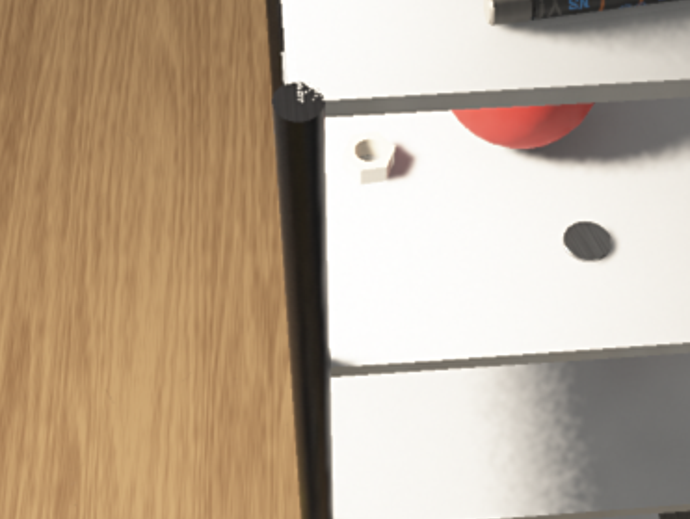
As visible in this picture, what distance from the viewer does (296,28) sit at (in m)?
0.427

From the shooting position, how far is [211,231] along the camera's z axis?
1.143 m

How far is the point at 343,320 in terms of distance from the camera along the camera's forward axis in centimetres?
54.5

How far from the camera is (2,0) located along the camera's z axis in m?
1.293

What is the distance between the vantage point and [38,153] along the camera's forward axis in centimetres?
119.0

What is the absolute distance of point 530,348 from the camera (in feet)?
1.763

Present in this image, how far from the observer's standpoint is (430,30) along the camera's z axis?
0.426 m
